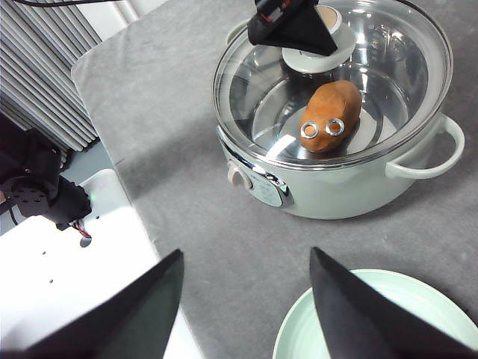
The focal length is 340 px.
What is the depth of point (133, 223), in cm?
48.8
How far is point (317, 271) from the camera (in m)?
0.111
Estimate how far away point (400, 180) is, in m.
0.338
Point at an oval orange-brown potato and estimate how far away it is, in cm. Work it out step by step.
Pixel: (330, 116)
Endpoints: (308, 149), (352, 83)
Span in pixels = sqrt((352 - 308)^2 + (149 - 83)^2) = 79 px
True span ≈ 9.0 cm
Depth = focal length * true span / span in pixels = 340 * 9.0 / 79 = 38.7 cm
